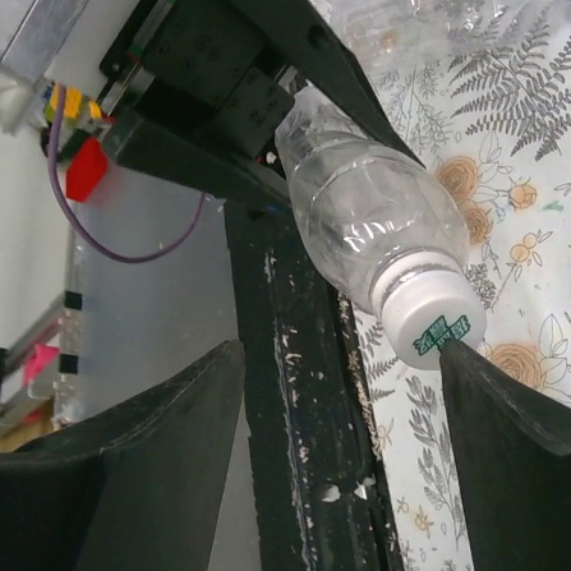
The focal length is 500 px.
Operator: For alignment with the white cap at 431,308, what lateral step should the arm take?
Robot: right: 25 mm
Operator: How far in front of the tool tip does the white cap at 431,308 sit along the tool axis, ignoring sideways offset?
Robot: 5 mm
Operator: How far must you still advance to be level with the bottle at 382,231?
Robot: 42 mm
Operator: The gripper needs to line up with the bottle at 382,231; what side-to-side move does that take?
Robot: right: 13 mm
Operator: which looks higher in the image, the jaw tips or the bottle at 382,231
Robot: the bottle at 382,231
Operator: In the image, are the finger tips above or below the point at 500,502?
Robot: above
